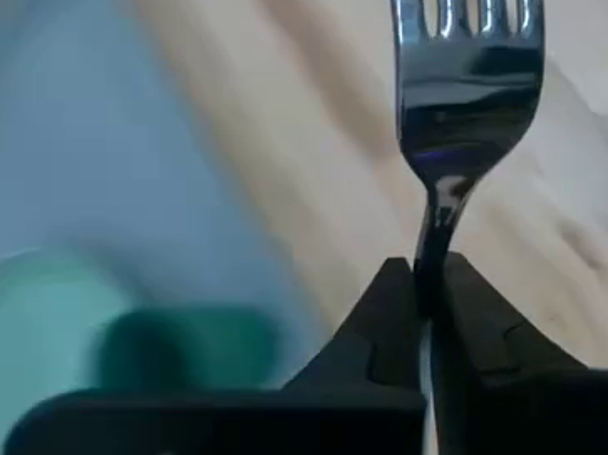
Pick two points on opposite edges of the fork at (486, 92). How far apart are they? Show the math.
True size: about 2.3 cm
Opposite edges: (398, 99), (540, 88)
Size in pixels = sqrt((540 - 398)^2 + (99 - 88)^2) = 142 px
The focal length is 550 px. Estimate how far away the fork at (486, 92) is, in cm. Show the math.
Distance = focal length * true size / size in pixels = 550 * 2.3 / 142 = 8.9 cm
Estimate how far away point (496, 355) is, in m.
0.066
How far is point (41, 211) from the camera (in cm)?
46.6
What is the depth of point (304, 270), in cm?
37.4
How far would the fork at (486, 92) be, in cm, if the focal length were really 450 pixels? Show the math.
Distance = focal length * true size / size in pixels = 450 * 2.3 / 142 = 7.3 cm
